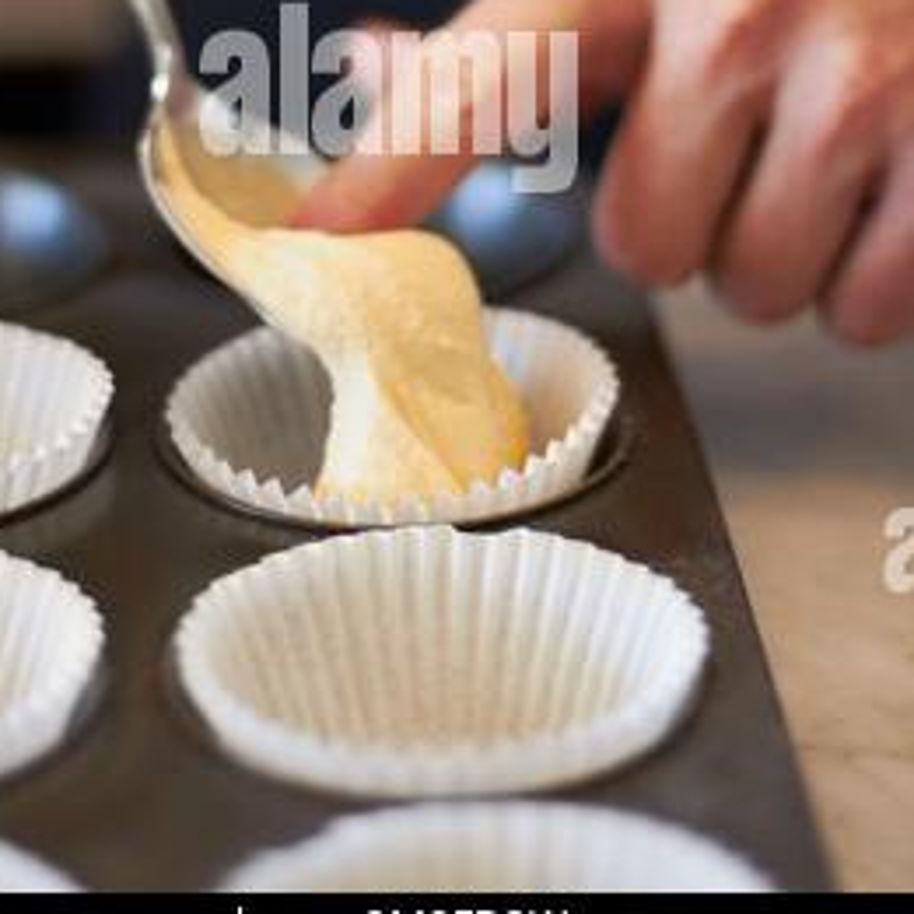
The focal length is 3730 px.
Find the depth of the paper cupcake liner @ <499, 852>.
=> It's roughly 483 mm from the lens.
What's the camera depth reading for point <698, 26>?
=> Depth: 606 mm.
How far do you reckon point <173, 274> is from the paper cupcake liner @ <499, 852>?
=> Somewhere around 198 mm.
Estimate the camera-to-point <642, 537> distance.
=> It's 559 mm away.
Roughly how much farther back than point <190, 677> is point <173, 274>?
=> I'd say 153 mm.
